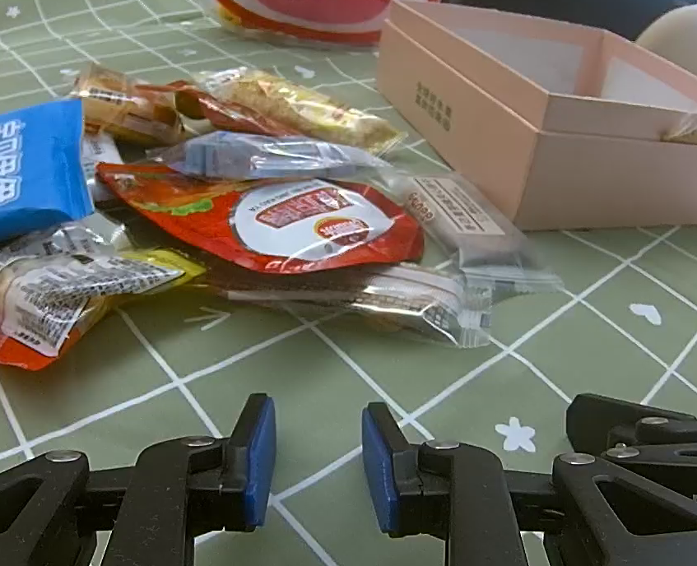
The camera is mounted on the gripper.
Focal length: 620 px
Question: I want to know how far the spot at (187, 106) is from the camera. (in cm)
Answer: Around 29.6 cm.

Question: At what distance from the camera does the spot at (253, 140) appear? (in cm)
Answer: Around 24.1 cm.

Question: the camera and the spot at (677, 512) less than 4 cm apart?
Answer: No.

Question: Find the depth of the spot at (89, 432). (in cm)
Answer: Around 15.8 cm.

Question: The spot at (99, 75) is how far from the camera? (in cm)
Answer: Around 29.2 cm.

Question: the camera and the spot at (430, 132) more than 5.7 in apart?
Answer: Yes.

